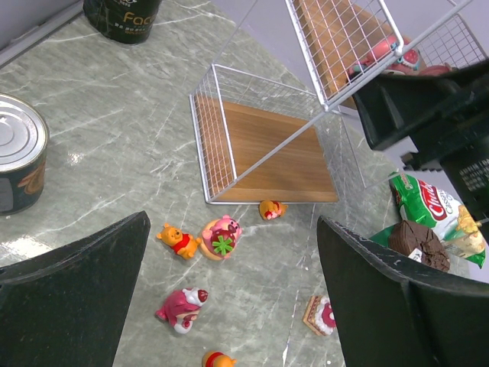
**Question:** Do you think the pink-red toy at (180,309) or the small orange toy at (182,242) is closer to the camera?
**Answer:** It looks like the pink-red toy is nearer.

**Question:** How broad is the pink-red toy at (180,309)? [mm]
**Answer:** Just about 38 mm.

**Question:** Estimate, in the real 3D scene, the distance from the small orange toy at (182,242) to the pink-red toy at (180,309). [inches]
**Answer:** Roughly 3.3 in in a straight line.

